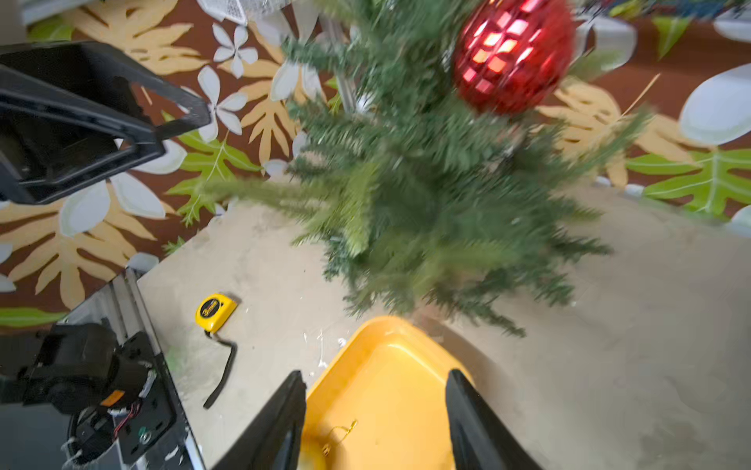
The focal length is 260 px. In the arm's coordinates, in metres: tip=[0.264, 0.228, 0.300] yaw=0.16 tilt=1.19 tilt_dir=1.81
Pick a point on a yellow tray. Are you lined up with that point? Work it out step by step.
Yellow tray: pixel (381, 384)
Spot straight below the gripper: (423, 451)
Gap right in the picture ~ -0.048 m
Gap up in the picture ~ 0.068 m
Picture right, in the arm's axes = (cos(yaw), sin(yaw)) = (cos(0.16), sin(0.16)) = (0.987, 0.159)
Picture up, in the arm's axes = (-sin(yaw), cos(yaw)) = (-0.159, 0.987)
Move = gap right * picture right + gap up * picture up = -0.048 * (0.987, 0.159) + 0.068 * (-0.159, 0.987) = (-0.058, 0.059) m
New position = tip + move = (0.264, 0.228) + (-0.058, 0.059) = (0.206, 0.287) m
Distance to move = sqrt((-0.058)**2 + 0.059**2) = 0.083 m
Lined up (within 0.02 m)? 0.083 >= 0.02, so no
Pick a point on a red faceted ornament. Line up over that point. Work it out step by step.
Red faceted ornament: pixel (514, 46)
Spot straight below the gripper: (423, 451)
Gap right in the picture ~ 0.072 m
Gap up in the picture ~ 0.109 m
Picture right, in the arm's axes = (cos(yaw), sin(yaw)) = (cos(0.16), sin(0.16)) = (0.987, 0.159)
Picture up, in the arm's axes = (-sin(yaw), cos(yaw)) = (-0.159, 0.987)
Move = gap right * picture right + gap up * picture up = 0.072 * (0.987, 0.159) + 0.109 * (-0.159, 0.987) = (0.054, 0.119) m
New position = tip + move = (0.264, 0.228) + (0.054, 0.119) = (0.318, 0.347) m
Distance to move = sqrt(0.054**2 + 0.119**2) = 0.131 m
Already lined up (within 0.02 m)? 0.131 >= 0.02, so no
